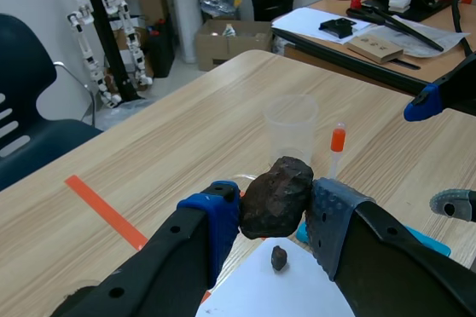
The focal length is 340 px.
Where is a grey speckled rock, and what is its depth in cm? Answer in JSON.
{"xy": [275, 200], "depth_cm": 14.3}
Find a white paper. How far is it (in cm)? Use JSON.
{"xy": [304, 21], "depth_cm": 88.5}
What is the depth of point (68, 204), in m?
0.496
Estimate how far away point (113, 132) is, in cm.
61.1
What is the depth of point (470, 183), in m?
0.475
